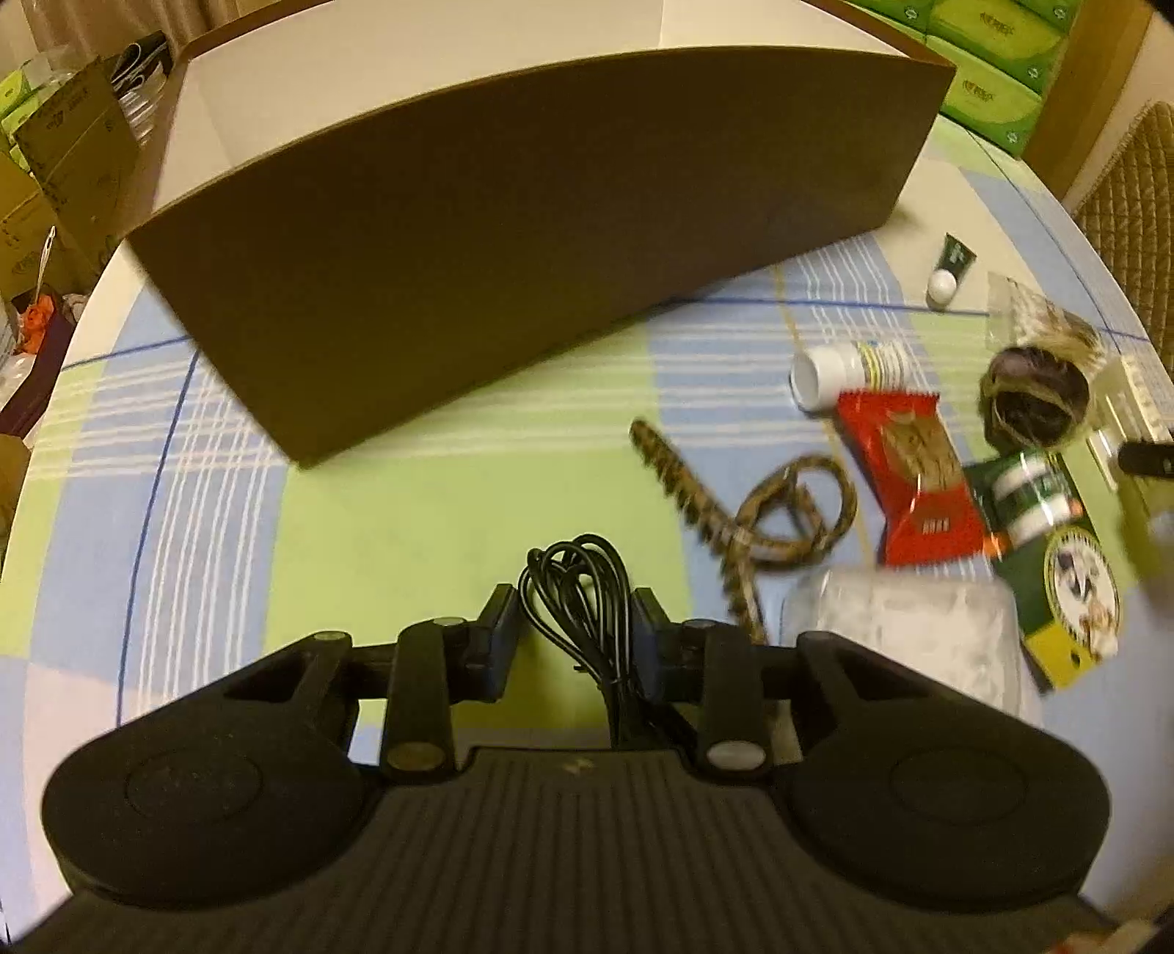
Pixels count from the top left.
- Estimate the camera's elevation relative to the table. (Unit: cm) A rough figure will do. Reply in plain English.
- The camera is at 17 centimetres.
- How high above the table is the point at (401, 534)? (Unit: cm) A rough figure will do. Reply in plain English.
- Its height is 0 centimetres.
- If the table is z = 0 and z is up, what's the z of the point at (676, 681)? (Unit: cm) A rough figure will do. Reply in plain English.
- Its height is 7 centimetres.
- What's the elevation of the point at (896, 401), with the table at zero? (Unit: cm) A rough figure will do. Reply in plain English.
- Its height is 2 centimetres.
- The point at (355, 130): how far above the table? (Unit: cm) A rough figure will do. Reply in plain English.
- Its height is 12 centimetres.
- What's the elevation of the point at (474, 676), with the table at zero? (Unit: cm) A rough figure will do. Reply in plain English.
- It's 6 centimetres up.
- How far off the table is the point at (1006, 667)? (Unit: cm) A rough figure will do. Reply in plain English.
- Its height is 3 centimetres.
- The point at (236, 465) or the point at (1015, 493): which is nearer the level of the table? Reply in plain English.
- The point at (236, 465) is lower.
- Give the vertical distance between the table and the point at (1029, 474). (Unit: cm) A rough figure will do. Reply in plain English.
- Its height is 3 centimetres.
